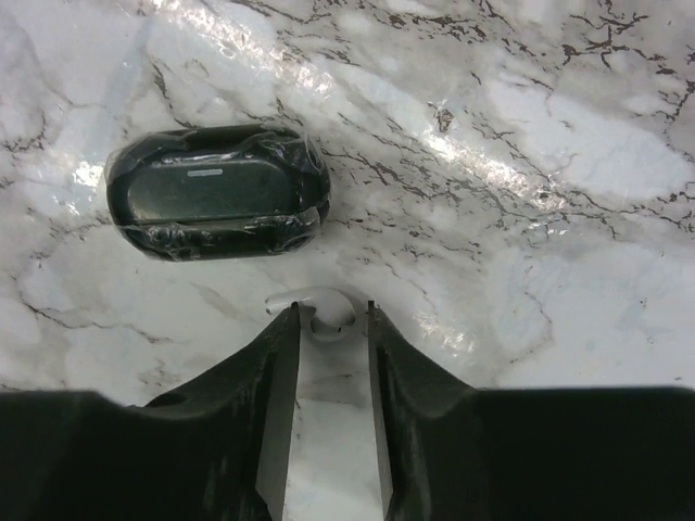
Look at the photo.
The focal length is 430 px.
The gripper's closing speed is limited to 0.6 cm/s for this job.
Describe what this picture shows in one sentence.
A two-fingered black gripper is positioned around a small white earbud-like object on a marbled surface, with a dark rounded case wrapped in clear plastic nearby.
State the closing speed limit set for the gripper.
The gripper's closing speed is limited to 0.6 cm/s.
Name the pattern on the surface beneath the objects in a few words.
white marble with dark veins
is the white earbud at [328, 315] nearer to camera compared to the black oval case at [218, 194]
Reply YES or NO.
NO.
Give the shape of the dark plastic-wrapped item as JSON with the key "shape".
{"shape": "rounded rectangle"}
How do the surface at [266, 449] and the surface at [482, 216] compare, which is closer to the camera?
The surface at [266, 449].
